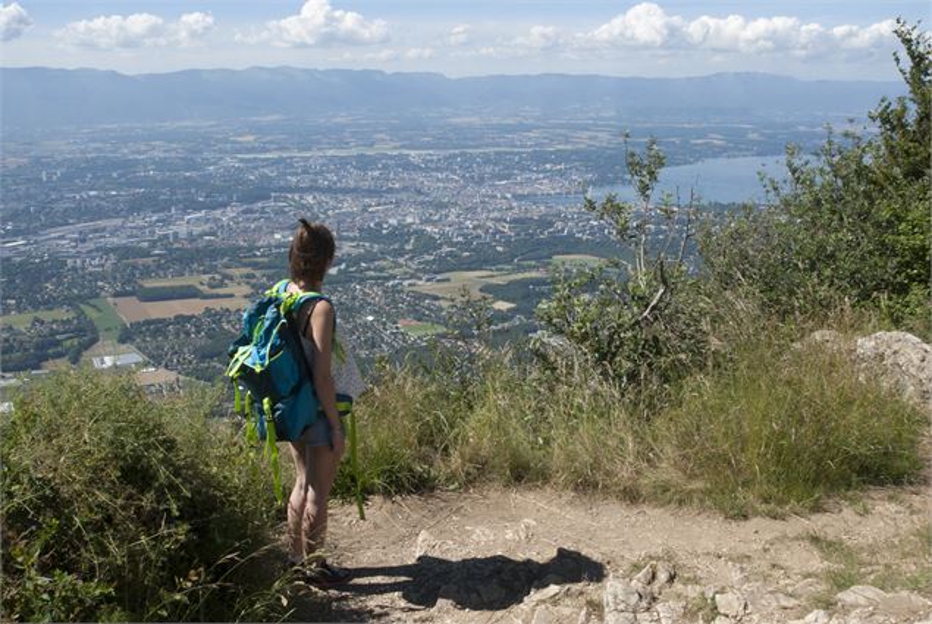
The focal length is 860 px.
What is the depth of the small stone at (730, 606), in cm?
320.5
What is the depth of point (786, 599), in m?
3.191
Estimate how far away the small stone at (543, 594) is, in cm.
351.0
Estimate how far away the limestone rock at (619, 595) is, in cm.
329.9
